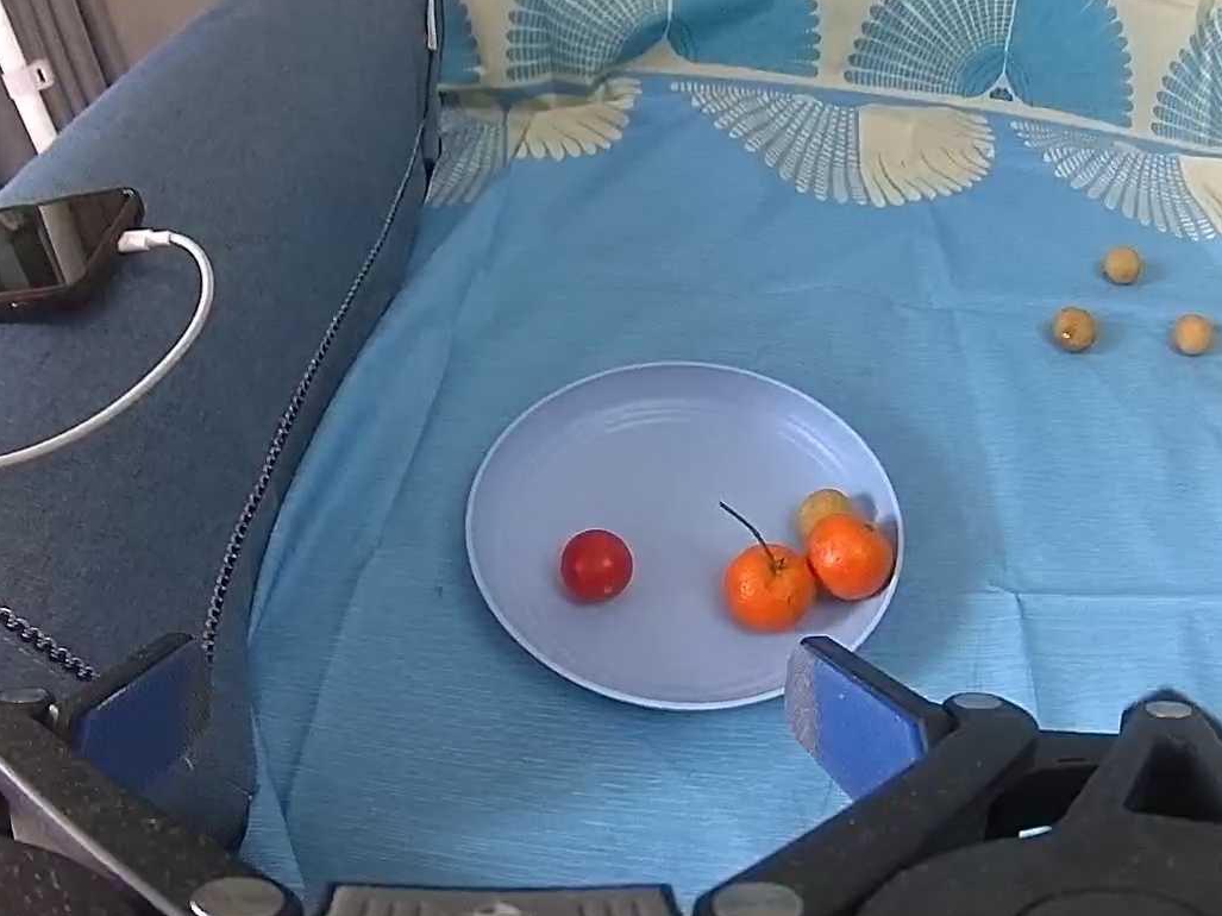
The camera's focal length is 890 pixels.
What is the Euclidean distance between the small red tomato at x=597, y=566 and the lilac plate at x=637, y=453 in m?

0.082

From this photo, how wide is the small red tomato at x=597, y=566 in m?

0.031

Depth estimate for the small red tomato at x=597, y=566, please. Use m.

0.372

Quick check: how far is the blue bed sheet at x=1120, y=524 from the small golden-brown fruit at x=1073, y=330 in m?

0.137

What's farther from the viewpoint: the small golden-brown fruit at x=1073, y=330 or the blue bed sheet?

small golden-brown fruit

what depth is the lilac plate at
Use m.

0.435

